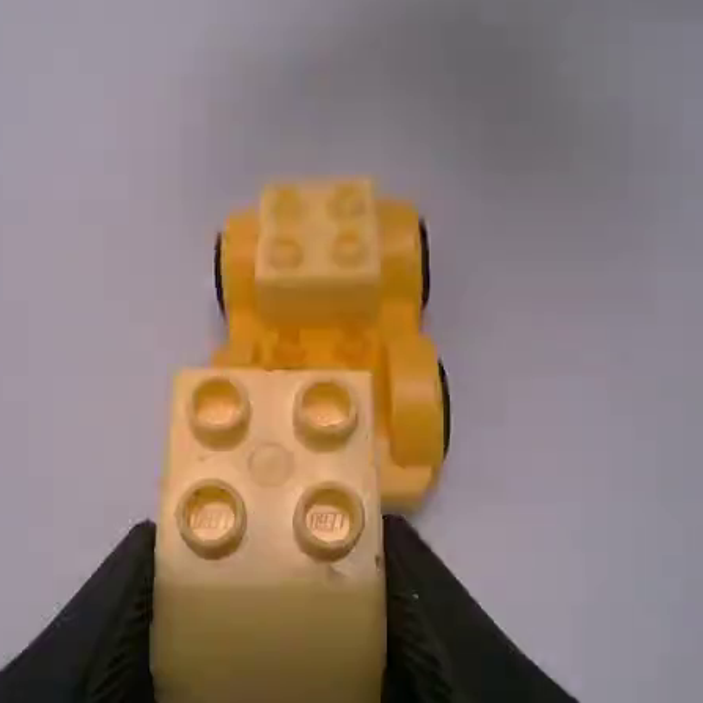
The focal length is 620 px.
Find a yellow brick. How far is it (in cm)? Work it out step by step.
Pixel: (271, 557)
Edges: (158, 536), (381, 536)
Size in the image = 381 - 158 = 223 px
Real size ≈ 3.1 cm
Distance from the camera = focal length * real size / size in the image = 620 * 3.1 / 223 = 8.6 cm
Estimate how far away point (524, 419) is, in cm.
16.6
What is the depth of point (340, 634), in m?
0.082
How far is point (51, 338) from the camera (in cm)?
20.1
